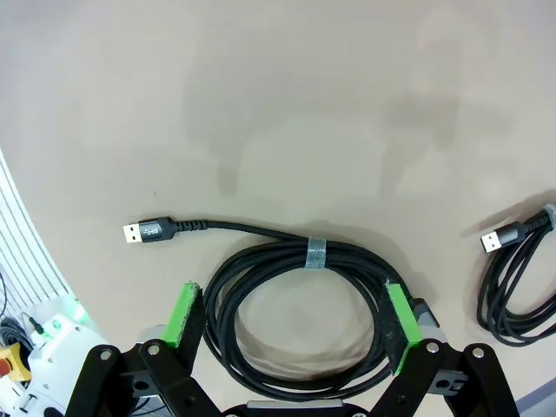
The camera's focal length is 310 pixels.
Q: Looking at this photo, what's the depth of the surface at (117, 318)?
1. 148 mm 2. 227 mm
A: 2
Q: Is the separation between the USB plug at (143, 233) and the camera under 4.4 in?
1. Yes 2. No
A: 2
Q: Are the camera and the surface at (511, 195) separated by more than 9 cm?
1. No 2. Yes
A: 2
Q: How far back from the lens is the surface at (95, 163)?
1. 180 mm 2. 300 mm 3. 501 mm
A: 1
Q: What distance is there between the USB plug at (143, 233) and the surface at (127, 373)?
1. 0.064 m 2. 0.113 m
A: 2
